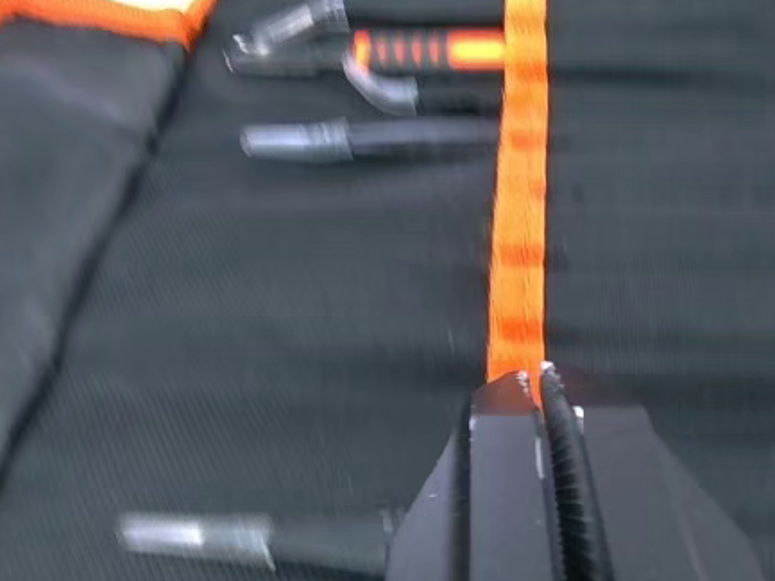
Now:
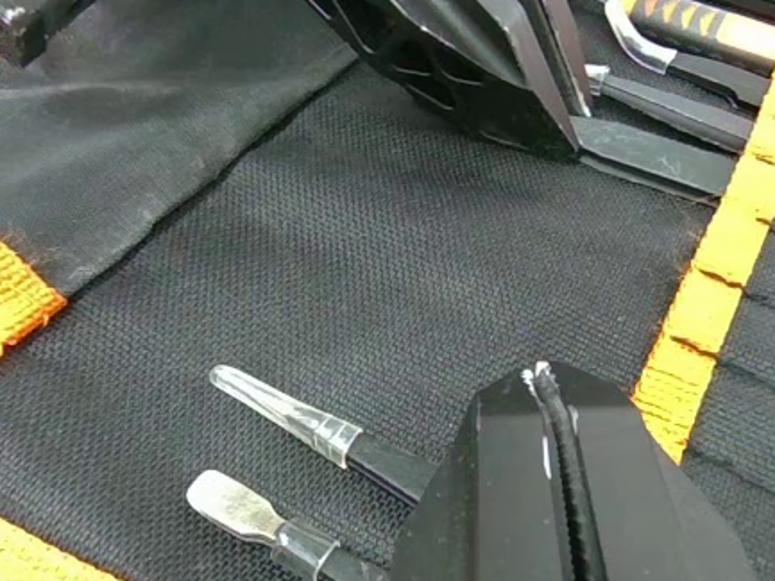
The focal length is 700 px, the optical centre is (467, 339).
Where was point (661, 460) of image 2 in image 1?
on the gripper
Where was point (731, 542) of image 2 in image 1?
on the gripper
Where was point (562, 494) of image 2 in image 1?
on the gripper
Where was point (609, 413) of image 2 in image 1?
on the gripper
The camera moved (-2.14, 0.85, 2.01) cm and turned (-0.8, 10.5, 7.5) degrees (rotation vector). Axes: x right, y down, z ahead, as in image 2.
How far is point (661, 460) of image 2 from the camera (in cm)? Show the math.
Match in image 1: it moves with the camera, so can't triangulate
Depth ~ 7.5 cm
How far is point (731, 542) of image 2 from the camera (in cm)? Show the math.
Match in image 1: it moves with the camera, so can't triangulate
Depth ~ 6.6 cm
